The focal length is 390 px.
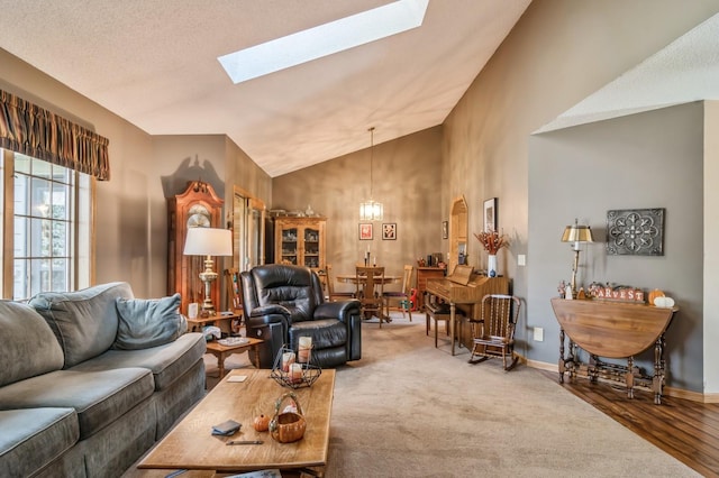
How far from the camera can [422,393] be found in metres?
3.19

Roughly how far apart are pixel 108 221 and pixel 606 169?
4.80m

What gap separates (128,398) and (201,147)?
11.2ft

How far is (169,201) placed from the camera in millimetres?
4676

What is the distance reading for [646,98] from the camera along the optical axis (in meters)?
3.12

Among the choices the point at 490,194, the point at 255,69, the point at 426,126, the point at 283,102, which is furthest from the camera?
the point at 426,126

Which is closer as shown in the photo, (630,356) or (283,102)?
(630,356)

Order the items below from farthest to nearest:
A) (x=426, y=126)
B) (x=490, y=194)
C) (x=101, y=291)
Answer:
(x=426, y=126) → (x=490, y=194) → (x=101, y=291)

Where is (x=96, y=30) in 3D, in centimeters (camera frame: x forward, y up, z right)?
(256, 135, -171)

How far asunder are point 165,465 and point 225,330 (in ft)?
8.90

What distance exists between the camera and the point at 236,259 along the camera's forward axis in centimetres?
549

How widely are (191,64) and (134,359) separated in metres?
2.32

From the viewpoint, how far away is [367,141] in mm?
7582

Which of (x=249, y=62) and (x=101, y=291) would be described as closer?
(x=101, y=291)

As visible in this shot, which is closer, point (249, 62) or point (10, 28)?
point (10, 28)

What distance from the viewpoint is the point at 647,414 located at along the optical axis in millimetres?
2844

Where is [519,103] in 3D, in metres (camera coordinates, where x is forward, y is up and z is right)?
(4.31, 1.48, 1.75)

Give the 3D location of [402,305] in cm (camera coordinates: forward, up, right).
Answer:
(724, -123, 79)

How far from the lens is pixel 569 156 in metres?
3.89

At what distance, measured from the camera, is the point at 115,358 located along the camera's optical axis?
2559 millimetres

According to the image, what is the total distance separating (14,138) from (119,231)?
1.63m

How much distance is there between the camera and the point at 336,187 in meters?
7.99

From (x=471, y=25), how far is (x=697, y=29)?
7.52ft
